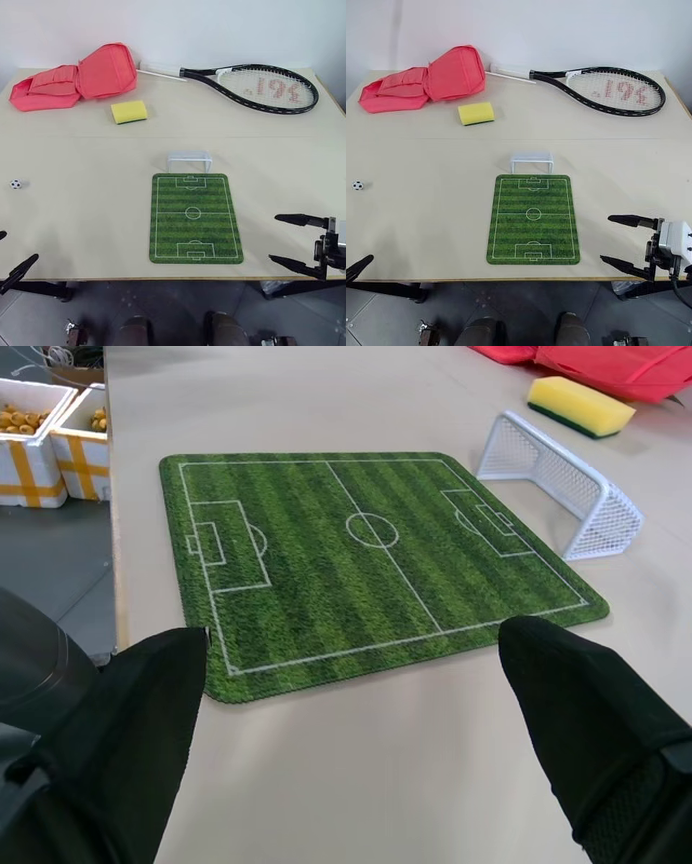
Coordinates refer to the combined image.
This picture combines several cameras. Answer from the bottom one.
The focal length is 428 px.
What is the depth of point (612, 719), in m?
0.064
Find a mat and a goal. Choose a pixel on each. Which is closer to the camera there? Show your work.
Mat: pixel (356, 551), depth ~ 23.8 cm
Goal: pixel (559, 480), depth ~ 32.7 cm
Depths: 23.8 < 32.7
Answer: mat
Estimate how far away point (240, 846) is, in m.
0.126
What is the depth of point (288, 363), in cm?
45.6
